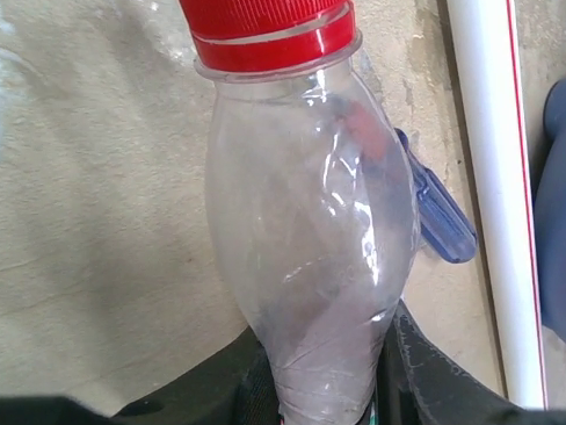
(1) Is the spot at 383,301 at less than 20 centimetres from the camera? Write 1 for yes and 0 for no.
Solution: 1
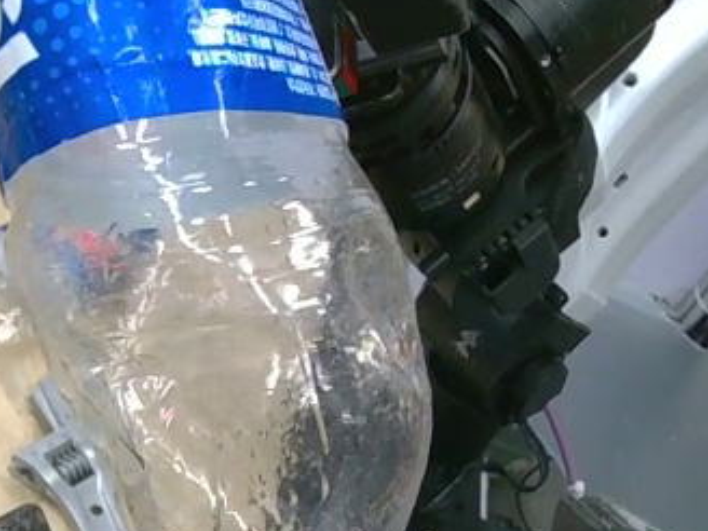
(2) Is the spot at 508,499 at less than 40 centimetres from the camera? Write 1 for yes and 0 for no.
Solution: 0
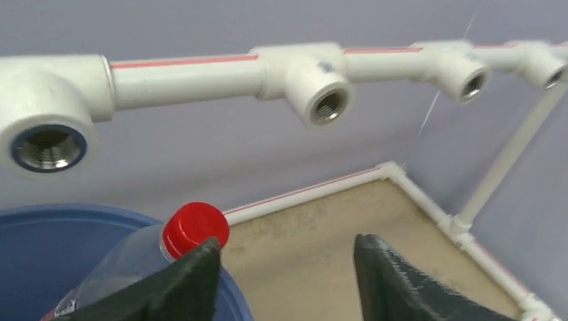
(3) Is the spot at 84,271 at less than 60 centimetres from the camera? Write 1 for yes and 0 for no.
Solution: 1
